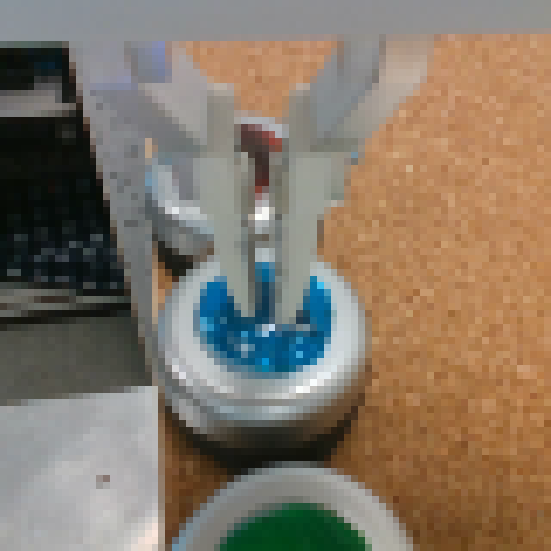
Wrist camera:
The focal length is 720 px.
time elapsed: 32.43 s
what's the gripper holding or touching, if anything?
its fingertips seem to be at the shiny blue stuff inside a silver container, though it's hard to tell if they've gripped any.
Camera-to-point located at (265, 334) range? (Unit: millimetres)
about 221 mm
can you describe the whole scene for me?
a pale two-fingered gripper points down at a row of round silver containers on a brown, cork-like surface. the middle one has glittery blue contents, the nearest has green, and the one behind has something red. along the left side there's a metal edge, a flat silvery surface and a dark area.
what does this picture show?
a gripper reaching down into a round silver container with shiny blue stuff in it, on a speckled brown surface.
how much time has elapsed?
32.43 s have elapsed.
